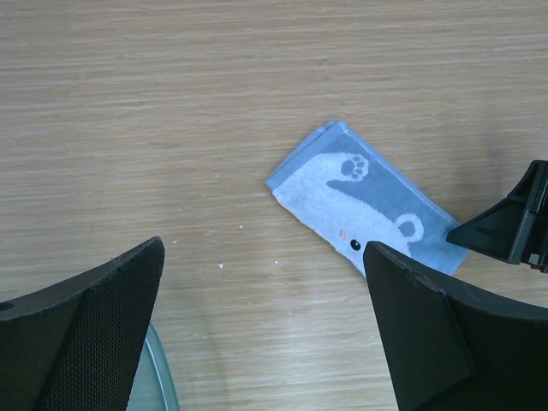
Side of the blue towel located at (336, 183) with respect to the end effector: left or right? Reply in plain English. Aligning the TCP with the blue towel located at (336, 183) requires a shift to the right.
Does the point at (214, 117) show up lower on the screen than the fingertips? No.
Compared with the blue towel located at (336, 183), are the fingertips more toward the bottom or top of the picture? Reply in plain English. The fingertips are closer to the bottom edge than the blue towel located at (336, 183).
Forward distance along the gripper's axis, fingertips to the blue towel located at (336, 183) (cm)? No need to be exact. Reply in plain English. Depth-wise, along the approach, the blue towel located at (336, 183) lies in front of the fingers by 20 cm.
